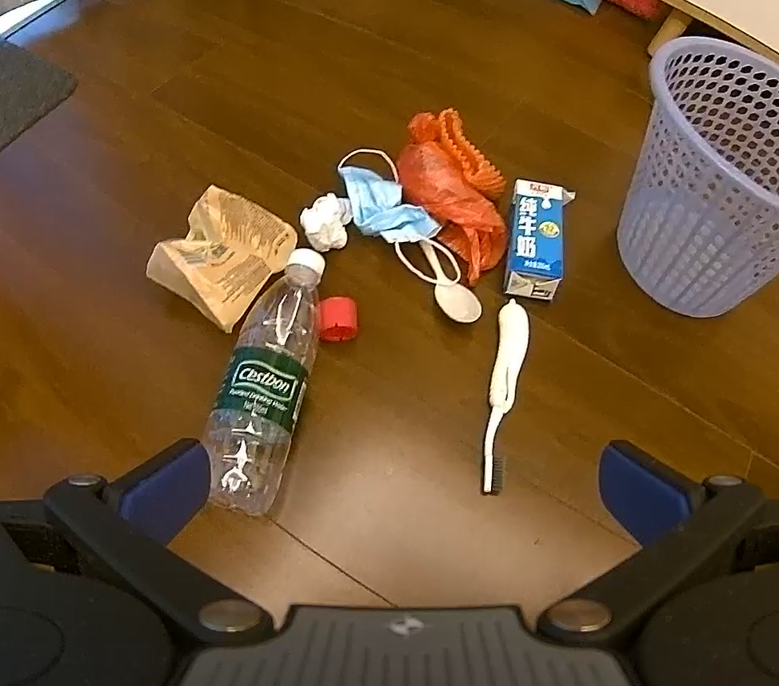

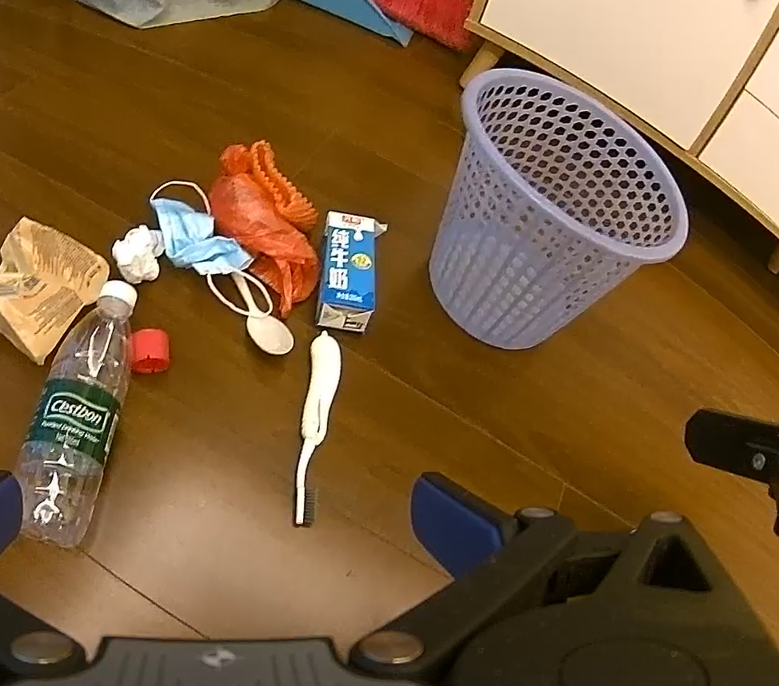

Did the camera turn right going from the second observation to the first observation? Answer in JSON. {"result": "no"}
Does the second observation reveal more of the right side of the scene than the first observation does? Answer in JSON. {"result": "yes"}
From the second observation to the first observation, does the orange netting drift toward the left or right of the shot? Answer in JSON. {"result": "right"}
